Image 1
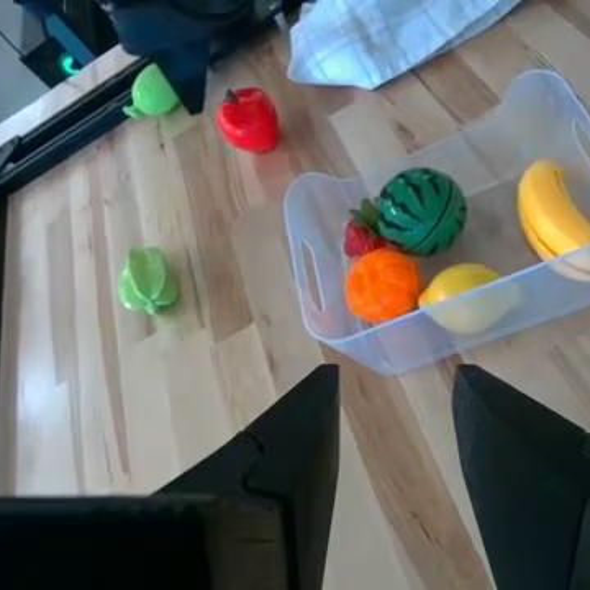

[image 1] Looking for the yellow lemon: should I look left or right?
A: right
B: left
A
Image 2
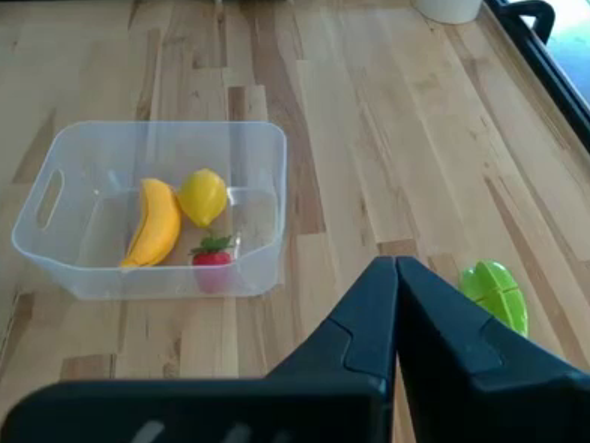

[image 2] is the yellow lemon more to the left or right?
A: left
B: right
A
